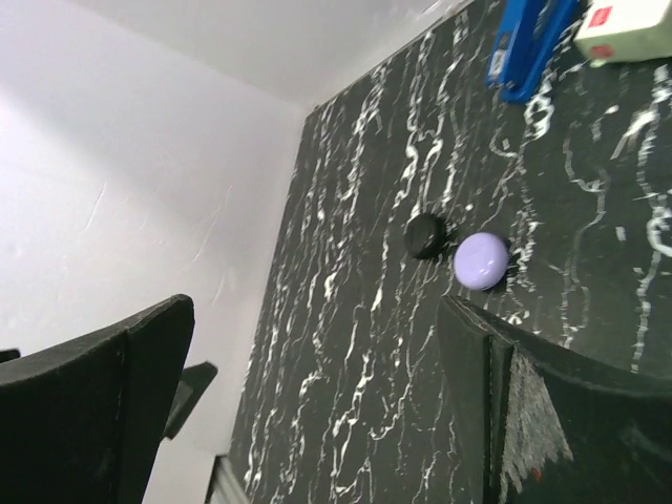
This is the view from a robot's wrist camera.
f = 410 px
Is the lilac charging case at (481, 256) within a radius of 160 mm around the gripper fingertips?
a: No
b: Yes
-> a: No
